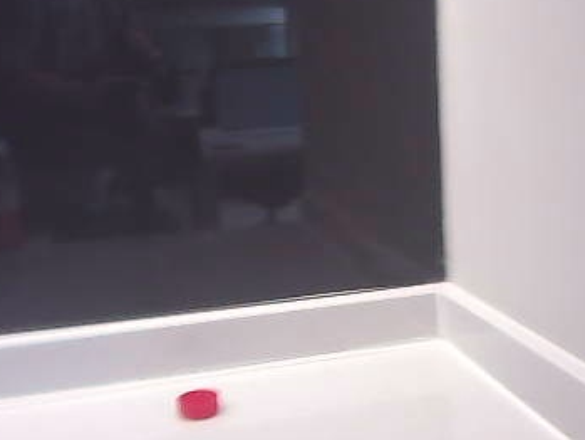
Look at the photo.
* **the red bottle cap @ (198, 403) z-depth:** 61 cm
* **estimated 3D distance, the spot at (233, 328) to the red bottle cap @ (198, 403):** 9 cm
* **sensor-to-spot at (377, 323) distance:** 72 cm
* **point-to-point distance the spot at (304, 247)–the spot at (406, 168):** 12 cm
